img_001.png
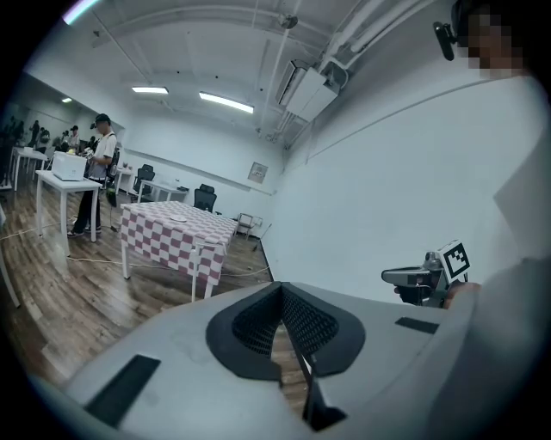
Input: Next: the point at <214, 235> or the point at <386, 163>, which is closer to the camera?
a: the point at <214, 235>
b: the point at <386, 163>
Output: b: the point at <386, 163>
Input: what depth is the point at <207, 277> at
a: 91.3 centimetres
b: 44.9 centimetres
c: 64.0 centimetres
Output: a: 91.3 centimetres
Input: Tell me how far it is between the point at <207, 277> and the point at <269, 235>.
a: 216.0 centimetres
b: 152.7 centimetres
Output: a: 216.0 centimetres
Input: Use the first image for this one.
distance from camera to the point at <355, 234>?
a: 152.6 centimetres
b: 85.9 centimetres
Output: b: 85.9 centimetres
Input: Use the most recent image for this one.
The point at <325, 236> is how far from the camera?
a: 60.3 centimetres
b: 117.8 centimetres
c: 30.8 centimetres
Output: b: 117.8 centimetres
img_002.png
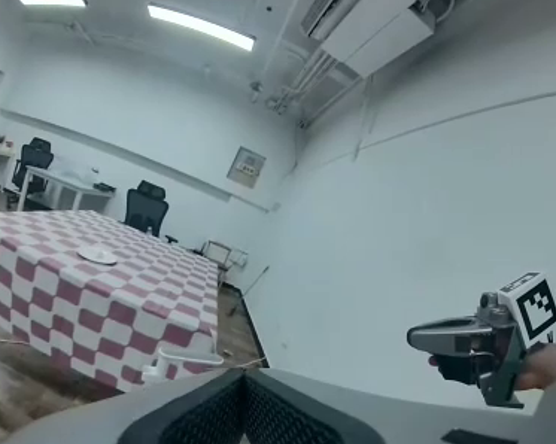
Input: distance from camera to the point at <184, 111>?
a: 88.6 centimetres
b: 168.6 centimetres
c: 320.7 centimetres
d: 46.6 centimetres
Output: c: 320.7 centimetres
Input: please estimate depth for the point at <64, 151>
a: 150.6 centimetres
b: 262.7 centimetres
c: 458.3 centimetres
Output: b: 262.7 centimetres
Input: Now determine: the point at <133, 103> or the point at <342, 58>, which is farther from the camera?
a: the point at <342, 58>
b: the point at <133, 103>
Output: b: the point at <133, 103>
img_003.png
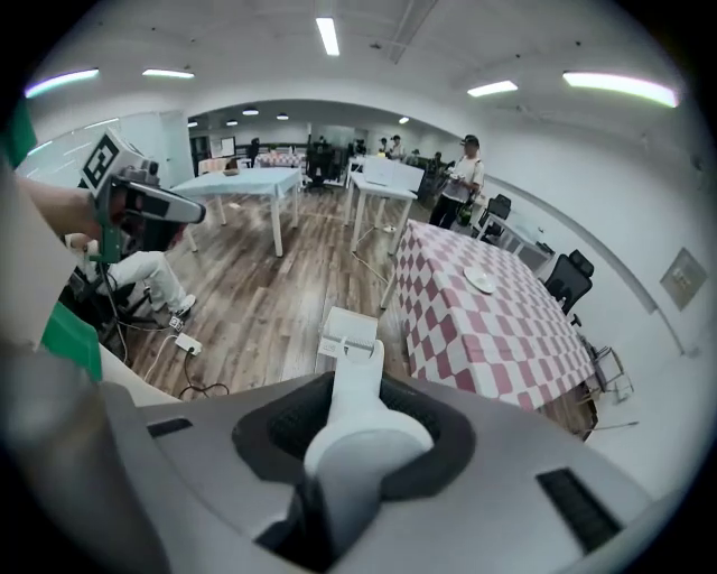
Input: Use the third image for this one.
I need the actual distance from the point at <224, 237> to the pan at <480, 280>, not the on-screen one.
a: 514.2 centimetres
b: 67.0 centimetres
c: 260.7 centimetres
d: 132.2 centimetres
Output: c: 260.7 centimetres
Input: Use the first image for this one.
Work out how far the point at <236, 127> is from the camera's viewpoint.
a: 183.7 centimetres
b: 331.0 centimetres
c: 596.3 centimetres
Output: b: 331.0 centimetres
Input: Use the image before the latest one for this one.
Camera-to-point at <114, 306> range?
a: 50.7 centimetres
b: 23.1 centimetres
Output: a: 50.7 centimetres
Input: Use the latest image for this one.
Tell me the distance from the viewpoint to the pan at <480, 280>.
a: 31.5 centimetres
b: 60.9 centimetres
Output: b: 60.9 centimetres
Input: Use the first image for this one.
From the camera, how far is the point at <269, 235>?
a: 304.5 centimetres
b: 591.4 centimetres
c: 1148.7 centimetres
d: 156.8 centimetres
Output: a: 304.5 centimetres
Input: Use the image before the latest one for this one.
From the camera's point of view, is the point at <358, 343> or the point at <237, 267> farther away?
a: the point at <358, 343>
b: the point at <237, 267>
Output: b: the point at <237, 267>
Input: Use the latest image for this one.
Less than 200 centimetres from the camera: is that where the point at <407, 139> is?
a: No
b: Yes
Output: a: No
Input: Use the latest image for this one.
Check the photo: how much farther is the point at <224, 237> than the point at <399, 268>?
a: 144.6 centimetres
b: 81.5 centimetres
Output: b: 81.5 centimetres
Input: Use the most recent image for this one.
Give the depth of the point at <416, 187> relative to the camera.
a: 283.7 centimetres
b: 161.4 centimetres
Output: b: 161.4 centimetres
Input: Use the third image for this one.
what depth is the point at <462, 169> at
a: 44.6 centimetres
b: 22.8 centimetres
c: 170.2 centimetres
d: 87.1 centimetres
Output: c: 170.2 centimetres
